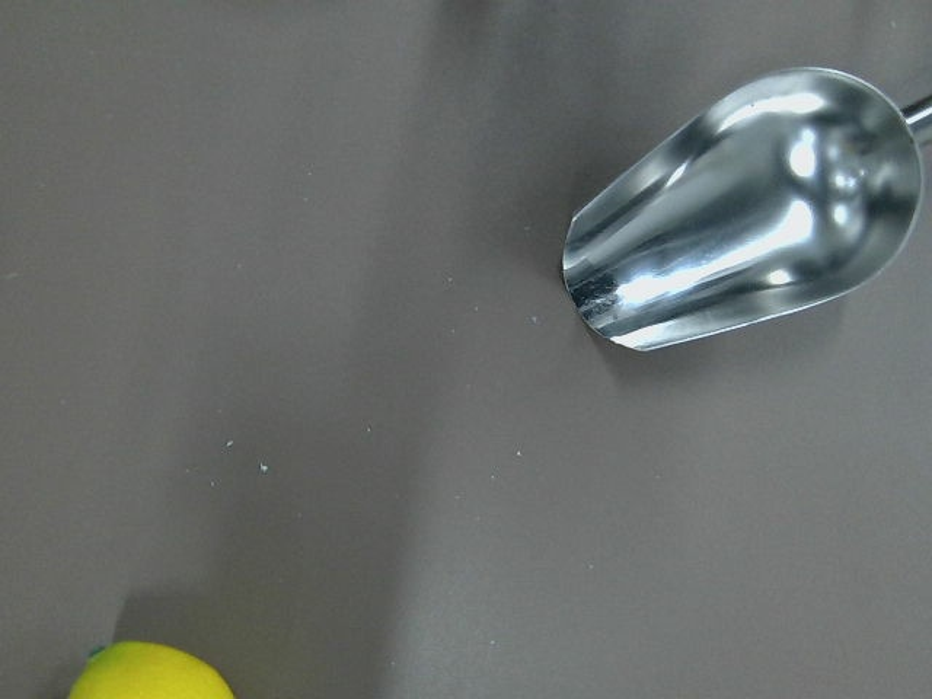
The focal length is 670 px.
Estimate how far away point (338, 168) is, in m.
0.319
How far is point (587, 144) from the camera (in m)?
0.320
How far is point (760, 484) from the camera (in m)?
0.316
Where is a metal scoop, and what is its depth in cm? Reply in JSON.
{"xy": [778, 200], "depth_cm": 29.9}
